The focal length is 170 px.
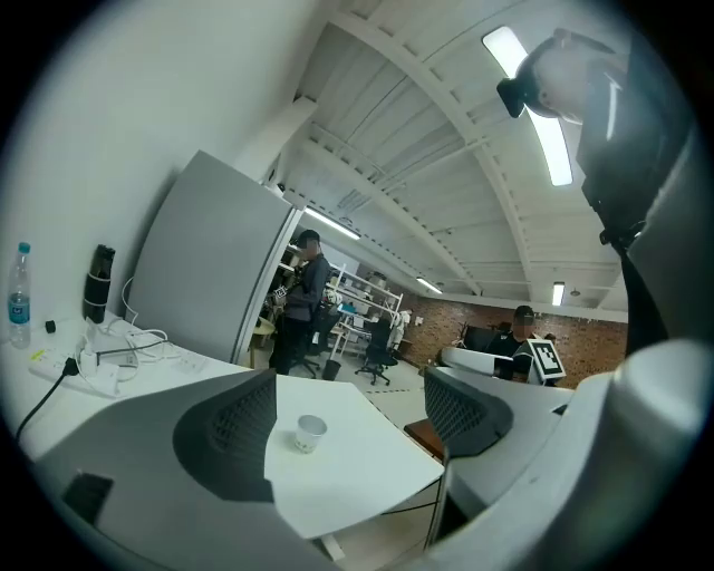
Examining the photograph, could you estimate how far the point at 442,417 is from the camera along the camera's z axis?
63 mm

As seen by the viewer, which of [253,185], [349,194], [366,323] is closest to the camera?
[253,185]

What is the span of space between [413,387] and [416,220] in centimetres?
332.0

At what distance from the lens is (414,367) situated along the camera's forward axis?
4695 millimetres

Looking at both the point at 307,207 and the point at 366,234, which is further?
the point at 366,234

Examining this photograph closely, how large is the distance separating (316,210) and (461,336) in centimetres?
436.2

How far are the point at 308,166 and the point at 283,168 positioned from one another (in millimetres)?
791

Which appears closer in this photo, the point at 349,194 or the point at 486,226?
the point at 486,226

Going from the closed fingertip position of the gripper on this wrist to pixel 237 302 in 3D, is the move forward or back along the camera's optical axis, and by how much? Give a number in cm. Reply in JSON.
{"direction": "forward", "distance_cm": 51.5}

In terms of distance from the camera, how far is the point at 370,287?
4.035 meters

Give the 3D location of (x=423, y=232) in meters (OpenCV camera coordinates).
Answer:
(1.211, -0.965, 2.932)

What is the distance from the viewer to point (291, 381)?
649 millimetres

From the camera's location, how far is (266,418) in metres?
0.064

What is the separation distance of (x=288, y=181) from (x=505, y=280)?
5.384 m

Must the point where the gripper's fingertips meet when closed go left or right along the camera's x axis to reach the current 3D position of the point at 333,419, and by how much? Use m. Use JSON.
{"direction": "left", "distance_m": 0.096}

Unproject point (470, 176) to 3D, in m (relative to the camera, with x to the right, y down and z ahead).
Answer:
(1.319, -1.270, 1.565)

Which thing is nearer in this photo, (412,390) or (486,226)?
(486,226)

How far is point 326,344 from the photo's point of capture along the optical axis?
7.555 ft

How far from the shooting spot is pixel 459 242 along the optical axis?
2.902 m

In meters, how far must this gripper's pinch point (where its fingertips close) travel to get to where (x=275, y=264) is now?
0.717

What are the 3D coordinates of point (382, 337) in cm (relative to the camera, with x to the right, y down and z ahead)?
(47.6, 104.9, 322.4)

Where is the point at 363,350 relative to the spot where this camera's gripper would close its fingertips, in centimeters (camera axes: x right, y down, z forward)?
(12.5, 167.1, 408.3)

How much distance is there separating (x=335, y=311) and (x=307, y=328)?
0.767 m

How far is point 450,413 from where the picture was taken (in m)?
0.059

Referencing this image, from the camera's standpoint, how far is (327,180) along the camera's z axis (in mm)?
2571

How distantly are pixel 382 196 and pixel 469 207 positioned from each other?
4.266 ft

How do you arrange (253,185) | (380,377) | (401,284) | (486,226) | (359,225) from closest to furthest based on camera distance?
(253,185) < (486,226) < (380,377) < (359,225) < (401,284)
